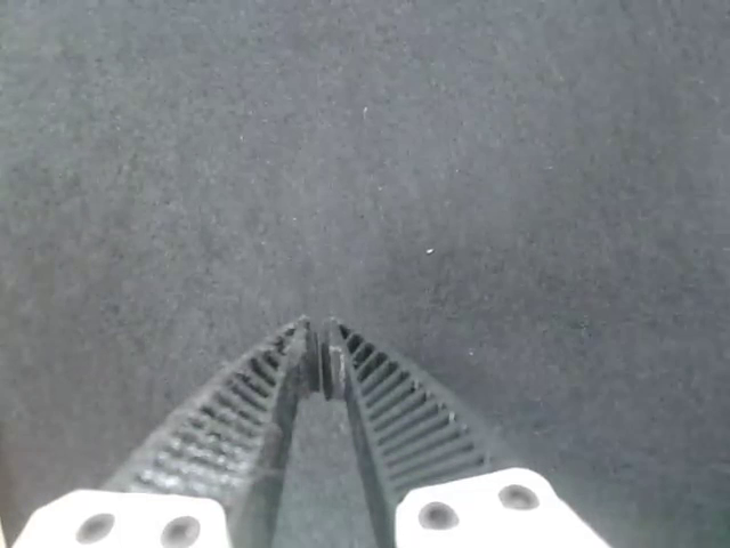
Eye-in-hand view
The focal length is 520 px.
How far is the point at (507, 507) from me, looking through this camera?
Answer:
From the viewpoint of this photo, the point at (507, 507) is 7.7 cm away.
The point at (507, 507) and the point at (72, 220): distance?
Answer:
A straight line from the point at (507, 507) to the point at (72, 220) would be 14.5 cm long.
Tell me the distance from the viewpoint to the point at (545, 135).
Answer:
Seen from the camera, the point at (545, 135) lies at a depth of 14.9 cm.
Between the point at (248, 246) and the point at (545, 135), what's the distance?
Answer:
The segment joining the point at (248, 246) and the point at (545, 135) has a length of 9.2 cm.
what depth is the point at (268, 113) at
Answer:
From the viewpoint of this photo, the point at (268, 113) is 15.6 cm away.
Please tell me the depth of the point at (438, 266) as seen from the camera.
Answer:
The camera sees the point at (438, 266) at a depth of 14.9 cm.
